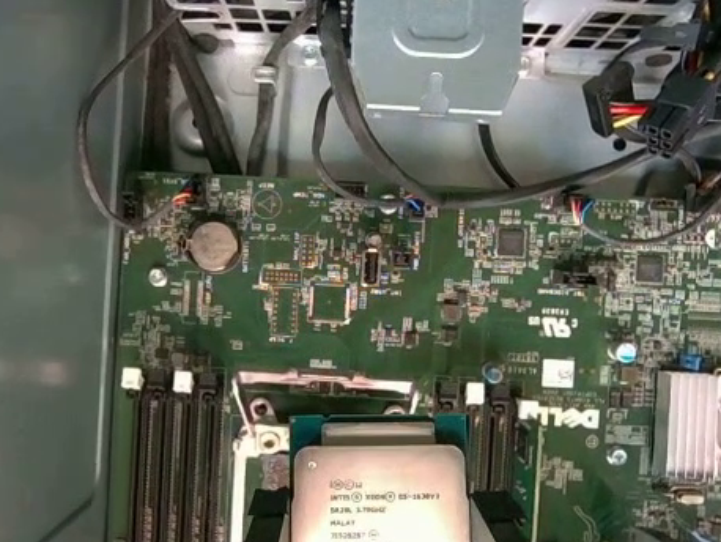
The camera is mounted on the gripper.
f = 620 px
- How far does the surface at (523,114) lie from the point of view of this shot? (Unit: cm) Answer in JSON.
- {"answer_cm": 27.5}
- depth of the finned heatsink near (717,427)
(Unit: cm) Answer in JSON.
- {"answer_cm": 25.0}
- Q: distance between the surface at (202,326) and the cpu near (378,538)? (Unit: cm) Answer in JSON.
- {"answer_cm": 13.8}
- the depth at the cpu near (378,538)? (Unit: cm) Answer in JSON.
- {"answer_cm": 14.7}
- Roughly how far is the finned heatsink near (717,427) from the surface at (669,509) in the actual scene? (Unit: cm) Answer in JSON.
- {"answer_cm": 4.1}
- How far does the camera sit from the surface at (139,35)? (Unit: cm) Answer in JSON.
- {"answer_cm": 26.2}
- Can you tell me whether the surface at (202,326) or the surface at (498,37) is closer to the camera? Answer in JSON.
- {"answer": "surface at (498,37)"}
